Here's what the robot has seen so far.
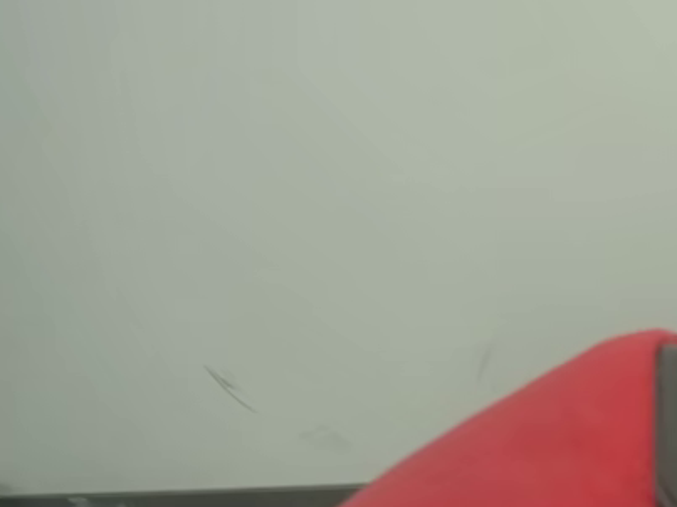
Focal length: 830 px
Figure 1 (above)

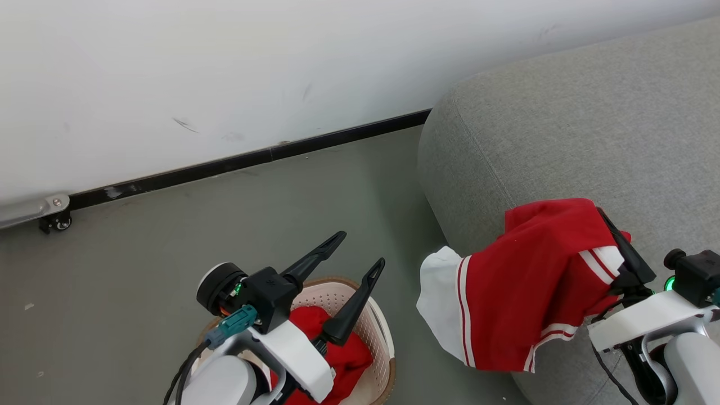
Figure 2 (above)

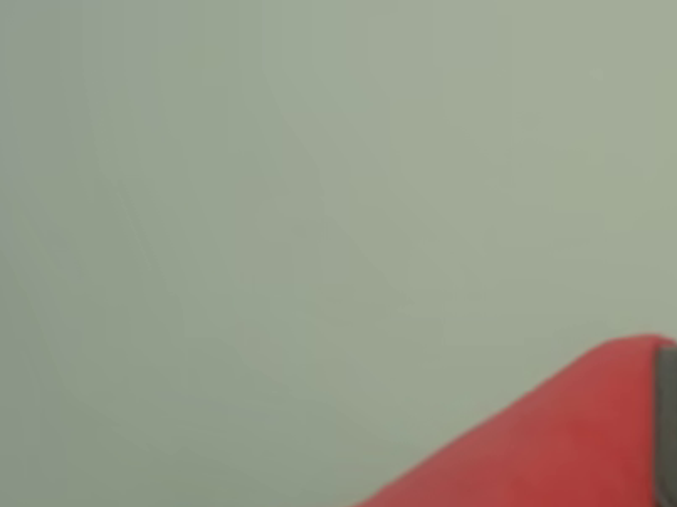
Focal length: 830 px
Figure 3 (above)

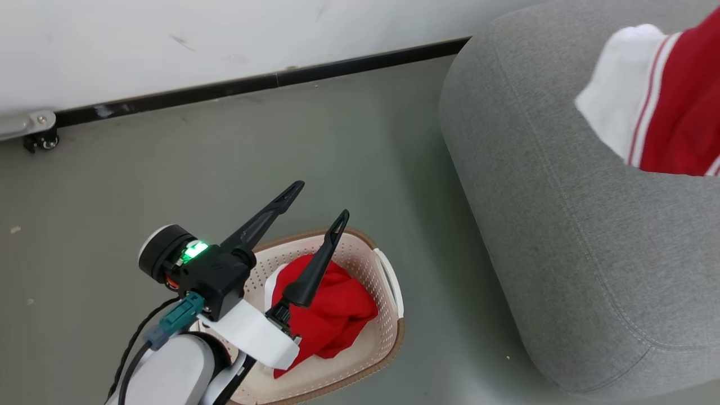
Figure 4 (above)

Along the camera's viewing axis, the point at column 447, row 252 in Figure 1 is 772 mm out.
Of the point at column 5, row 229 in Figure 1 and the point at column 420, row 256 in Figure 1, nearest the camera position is the point at column 420, row 256 in Figure 1.
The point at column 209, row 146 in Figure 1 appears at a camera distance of 804 mm.
